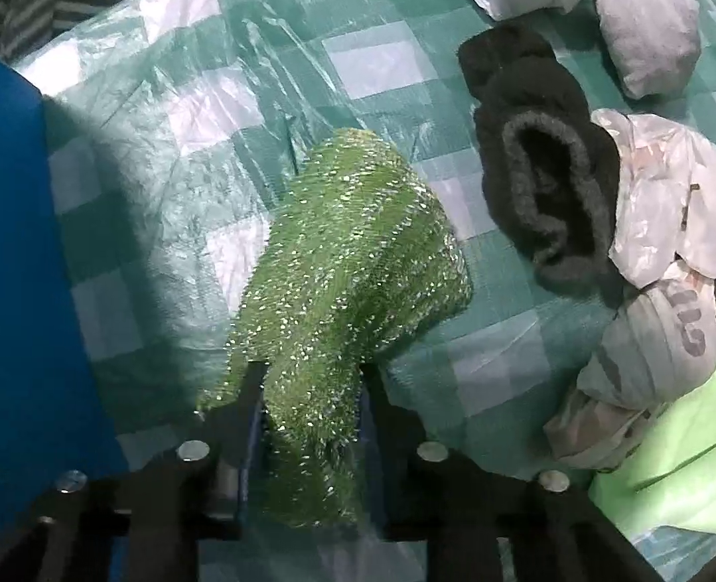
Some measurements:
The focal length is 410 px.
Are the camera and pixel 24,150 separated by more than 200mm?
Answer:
no
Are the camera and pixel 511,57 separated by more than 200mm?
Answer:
no
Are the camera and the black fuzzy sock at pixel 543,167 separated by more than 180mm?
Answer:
no
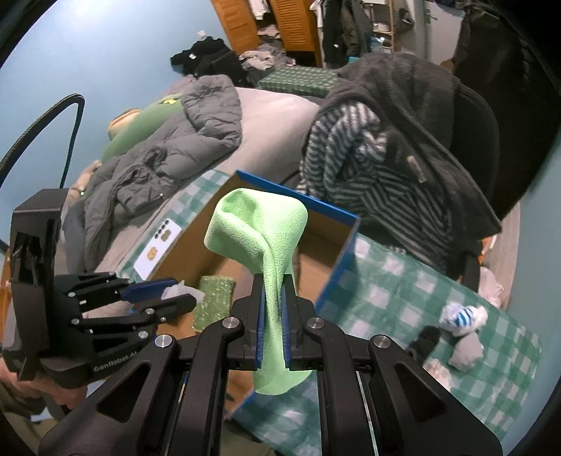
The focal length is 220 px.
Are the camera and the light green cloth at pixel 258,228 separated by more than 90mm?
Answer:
yes
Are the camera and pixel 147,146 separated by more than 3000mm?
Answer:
no
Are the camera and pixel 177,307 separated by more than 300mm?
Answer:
no
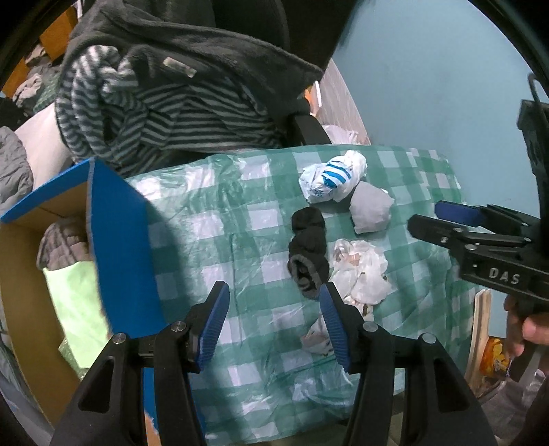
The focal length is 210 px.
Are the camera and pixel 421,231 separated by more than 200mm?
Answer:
no
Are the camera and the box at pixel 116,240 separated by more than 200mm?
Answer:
no
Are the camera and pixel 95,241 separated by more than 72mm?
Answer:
yes
